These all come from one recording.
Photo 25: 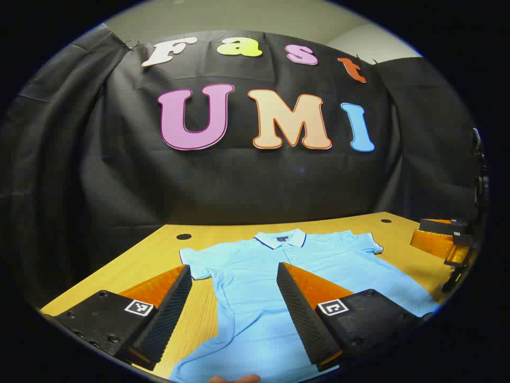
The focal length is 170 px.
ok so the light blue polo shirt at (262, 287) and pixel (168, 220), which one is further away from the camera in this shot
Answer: Pixel (168, 220) is the more distant one.
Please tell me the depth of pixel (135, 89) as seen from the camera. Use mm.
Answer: Roughly 507 mm from the viewpoint.
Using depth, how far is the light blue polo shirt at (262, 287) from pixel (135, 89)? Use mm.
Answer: 966 mm or so.
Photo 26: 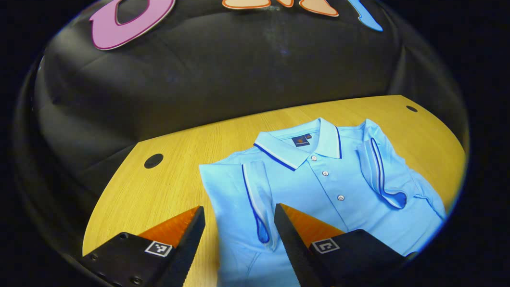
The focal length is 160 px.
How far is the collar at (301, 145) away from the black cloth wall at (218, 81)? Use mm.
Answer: Close to 229 mm.
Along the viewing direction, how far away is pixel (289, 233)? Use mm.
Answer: About 97 mm.
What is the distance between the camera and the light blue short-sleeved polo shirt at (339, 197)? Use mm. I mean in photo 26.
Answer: Estimated at 164 mm.
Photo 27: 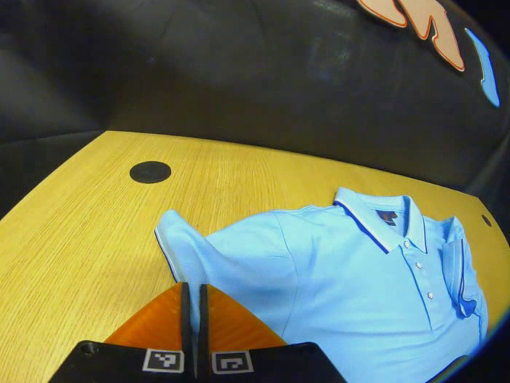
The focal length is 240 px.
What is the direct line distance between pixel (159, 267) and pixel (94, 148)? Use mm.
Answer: Just about 240 mm.
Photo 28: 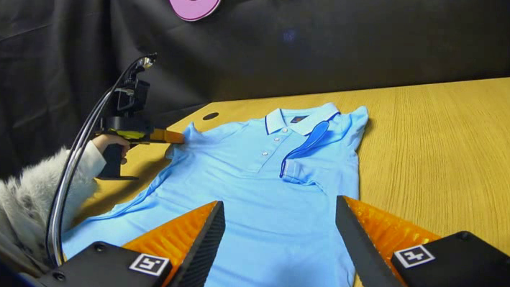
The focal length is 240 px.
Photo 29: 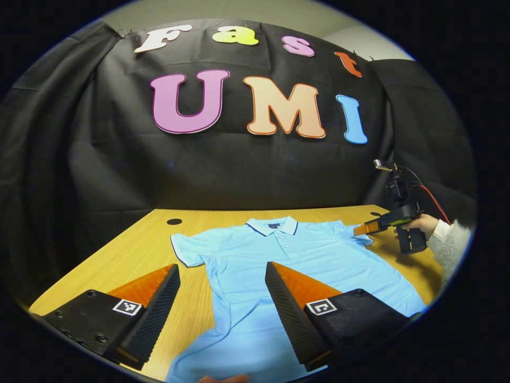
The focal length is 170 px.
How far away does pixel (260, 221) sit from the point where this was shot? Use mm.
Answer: Somewhere near 538 mm.
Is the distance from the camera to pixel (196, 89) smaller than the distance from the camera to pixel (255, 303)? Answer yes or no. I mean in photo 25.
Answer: no
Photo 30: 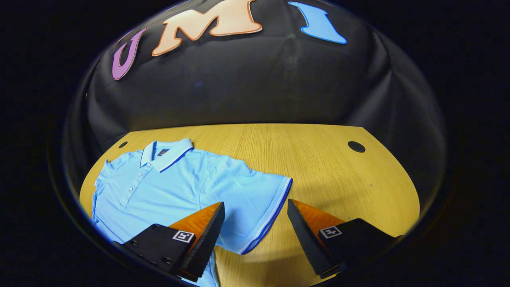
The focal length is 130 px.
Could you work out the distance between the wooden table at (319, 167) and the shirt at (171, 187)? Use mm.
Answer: approx 287 mm
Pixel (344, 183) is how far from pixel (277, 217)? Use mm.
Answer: Close to 146 mm.
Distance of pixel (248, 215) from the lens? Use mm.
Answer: It's roughly 153 mm from the lens.
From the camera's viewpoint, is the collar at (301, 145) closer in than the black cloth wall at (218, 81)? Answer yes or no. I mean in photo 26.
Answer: yes
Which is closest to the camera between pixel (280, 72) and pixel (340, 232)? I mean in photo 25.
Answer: Looks like pixel (340, 232).
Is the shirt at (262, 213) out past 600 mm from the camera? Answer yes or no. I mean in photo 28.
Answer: no
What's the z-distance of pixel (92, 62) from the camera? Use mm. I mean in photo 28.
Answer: Around 751 mm.
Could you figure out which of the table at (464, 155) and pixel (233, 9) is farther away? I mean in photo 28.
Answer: Pixel (233, 9), by depth.
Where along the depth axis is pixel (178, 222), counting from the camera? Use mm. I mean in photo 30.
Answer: Its depth is about 80 mm.
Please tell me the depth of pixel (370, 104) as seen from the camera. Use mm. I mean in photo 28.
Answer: Its depth is about 459 mm.
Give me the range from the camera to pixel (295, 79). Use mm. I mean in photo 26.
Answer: 336 mm, roughly.
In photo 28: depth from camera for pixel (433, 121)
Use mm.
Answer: 315 mm, roughly.
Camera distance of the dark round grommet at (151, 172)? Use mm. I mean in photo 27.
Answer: 249 mm or so.
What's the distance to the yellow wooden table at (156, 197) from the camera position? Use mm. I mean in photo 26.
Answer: The camera is 193 mm from the yellow wooden table at (156, 197).
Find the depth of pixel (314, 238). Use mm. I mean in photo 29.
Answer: It's 419 mm away.
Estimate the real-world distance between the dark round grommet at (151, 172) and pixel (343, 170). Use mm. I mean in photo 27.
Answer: They're about 301 mm apart.
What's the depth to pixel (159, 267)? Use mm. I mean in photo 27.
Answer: Approximately 153 mm.
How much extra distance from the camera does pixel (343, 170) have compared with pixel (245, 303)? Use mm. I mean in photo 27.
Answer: About 229 mm.
